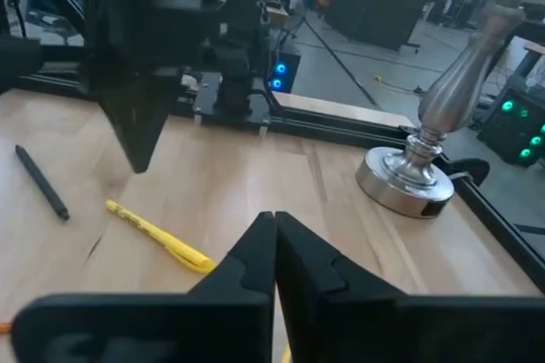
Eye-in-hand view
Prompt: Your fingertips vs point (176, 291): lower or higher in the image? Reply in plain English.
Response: In the image, the fingertips appear higher than point (176, 291).

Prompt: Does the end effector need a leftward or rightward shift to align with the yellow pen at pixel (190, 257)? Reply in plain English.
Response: Relative to the end effector, the yellow pen at pixel (190, 257) falls on the left.

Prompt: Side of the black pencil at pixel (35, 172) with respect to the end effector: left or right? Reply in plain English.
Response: Aligning the TCP with the black pencil at pixel (35, 172) requires a shift to the left.

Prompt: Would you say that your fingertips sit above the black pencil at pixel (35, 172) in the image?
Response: No.

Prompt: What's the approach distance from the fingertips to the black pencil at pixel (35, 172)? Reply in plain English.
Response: Counting only the direction the gripper points, the black pencil at pixel (35, 172) is ahead of the jaw tips by 23.7 cm.

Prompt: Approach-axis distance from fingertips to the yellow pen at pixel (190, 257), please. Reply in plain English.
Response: Ignoring sideways offset, the yellow pen at pixel (190, 257) is ahead of the fingertips along the gripper's axis by 16.1 cm.

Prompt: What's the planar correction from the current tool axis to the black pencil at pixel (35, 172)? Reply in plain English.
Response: In the gripper's frame, pointing the fingers straight at the black pencil at pixel (35, 172) calls for a shift of 23.6 cm to the left and 6.0 cm down.

